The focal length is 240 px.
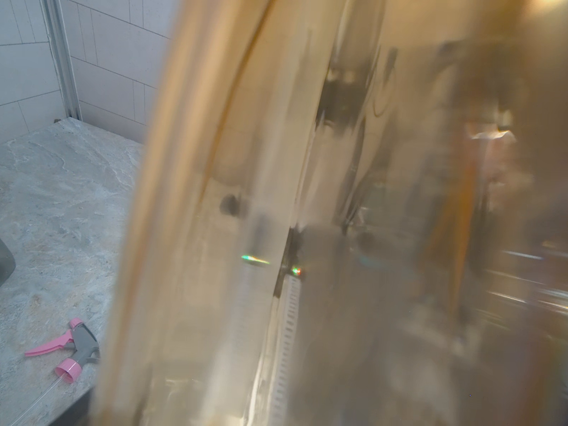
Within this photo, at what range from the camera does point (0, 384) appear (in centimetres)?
25.8

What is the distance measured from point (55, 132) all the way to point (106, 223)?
1.260 ft

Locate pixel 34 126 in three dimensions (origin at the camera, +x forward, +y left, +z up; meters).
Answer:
(0.608, 0.712, 0.234)

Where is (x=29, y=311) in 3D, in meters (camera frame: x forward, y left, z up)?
(0.322, 0.400, -0.145)

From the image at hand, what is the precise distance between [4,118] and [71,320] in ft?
1.87

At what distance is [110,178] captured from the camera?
0.58 metres

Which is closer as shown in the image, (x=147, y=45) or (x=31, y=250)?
(x=31, y=250)

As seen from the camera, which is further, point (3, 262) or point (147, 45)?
point (147, 45)

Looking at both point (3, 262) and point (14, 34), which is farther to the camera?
point (14, 34)

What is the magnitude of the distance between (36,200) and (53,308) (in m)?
0.26

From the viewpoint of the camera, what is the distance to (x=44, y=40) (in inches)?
22.75

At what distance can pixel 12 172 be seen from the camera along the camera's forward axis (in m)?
0.48

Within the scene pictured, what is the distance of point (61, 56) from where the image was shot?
61.4 cm

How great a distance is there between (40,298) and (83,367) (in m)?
0.14

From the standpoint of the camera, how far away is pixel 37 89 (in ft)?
1.94

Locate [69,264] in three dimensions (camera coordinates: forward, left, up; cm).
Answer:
(39.5, 39.9, -9.0)

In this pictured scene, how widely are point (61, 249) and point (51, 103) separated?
0.50 meters

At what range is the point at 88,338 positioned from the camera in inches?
12.77

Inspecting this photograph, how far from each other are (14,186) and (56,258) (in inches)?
8.89

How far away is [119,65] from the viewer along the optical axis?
0.64m

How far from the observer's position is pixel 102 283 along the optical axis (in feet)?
1.29
